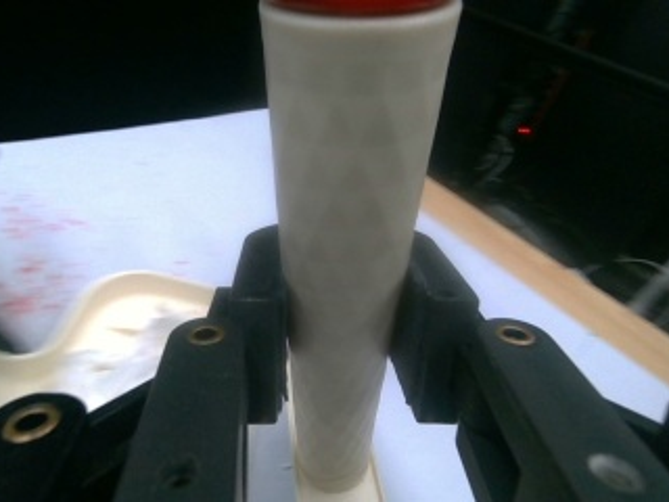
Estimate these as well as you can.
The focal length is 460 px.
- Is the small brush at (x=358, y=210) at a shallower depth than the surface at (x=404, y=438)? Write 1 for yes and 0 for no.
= 1
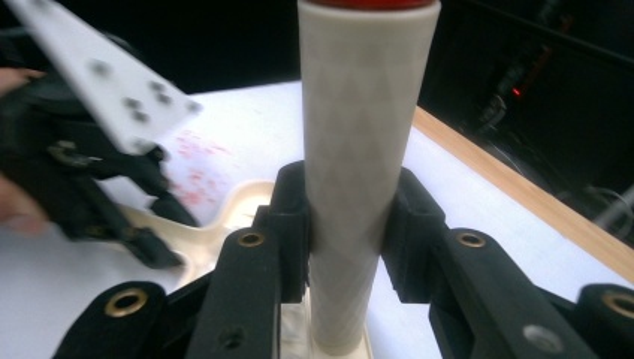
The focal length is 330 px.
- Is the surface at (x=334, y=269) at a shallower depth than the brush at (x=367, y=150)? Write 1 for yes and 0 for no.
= 0
